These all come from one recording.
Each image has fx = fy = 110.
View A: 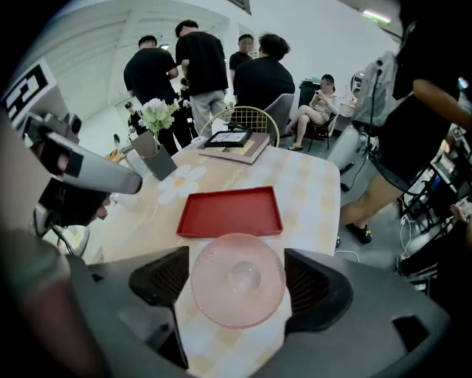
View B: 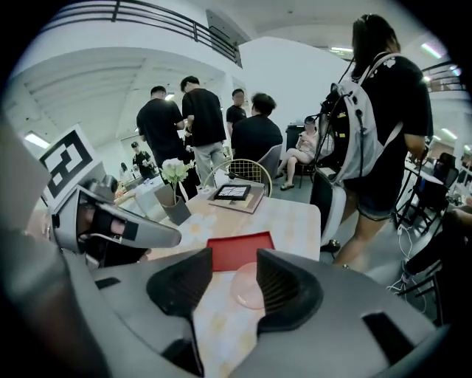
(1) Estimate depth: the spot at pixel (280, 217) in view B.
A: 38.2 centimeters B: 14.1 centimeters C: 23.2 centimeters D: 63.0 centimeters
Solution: A
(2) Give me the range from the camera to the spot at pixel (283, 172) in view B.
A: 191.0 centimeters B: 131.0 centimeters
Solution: A
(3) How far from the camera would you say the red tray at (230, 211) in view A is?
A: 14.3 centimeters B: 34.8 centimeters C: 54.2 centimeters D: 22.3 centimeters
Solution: D
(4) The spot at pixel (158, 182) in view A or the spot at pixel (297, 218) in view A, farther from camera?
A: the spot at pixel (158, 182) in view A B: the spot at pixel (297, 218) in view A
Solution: A
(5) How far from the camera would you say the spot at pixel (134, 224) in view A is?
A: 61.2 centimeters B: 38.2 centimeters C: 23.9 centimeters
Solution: C
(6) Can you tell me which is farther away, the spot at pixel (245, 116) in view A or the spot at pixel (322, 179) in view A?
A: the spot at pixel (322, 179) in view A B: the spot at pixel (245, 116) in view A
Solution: B
